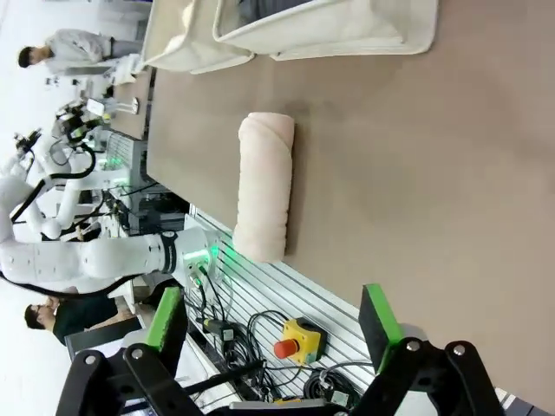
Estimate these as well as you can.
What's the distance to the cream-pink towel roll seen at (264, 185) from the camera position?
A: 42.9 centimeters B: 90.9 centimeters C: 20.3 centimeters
A: 42.9 centimeters
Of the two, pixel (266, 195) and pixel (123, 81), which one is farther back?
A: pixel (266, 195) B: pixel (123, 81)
B: pixel (123, 81)
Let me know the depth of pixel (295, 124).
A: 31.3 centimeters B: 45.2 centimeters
B: 45.2 centimeters
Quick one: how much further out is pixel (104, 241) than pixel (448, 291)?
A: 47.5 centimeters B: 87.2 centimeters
A: 47.5 centimeters
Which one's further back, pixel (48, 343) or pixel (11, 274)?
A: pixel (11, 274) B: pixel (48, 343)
B: pixel (48, 343)
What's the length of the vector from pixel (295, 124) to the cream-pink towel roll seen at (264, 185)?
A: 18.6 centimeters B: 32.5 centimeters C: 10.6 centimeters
C: 10.6 centimeters
